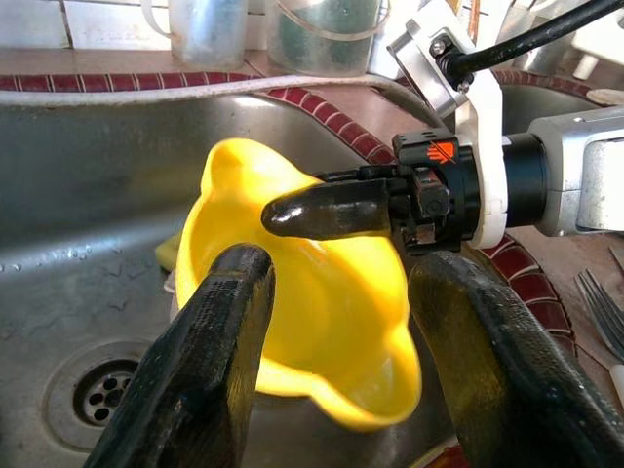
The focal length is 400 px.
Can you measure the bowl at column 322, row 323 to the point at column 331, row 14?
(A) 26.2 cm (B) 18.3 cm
(A)
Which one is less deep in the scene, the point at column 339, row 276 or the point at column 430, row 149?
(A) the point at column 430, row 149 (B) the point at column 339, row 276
(A)
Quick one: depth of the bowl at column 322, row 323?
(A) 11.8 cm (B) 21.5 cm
(B)
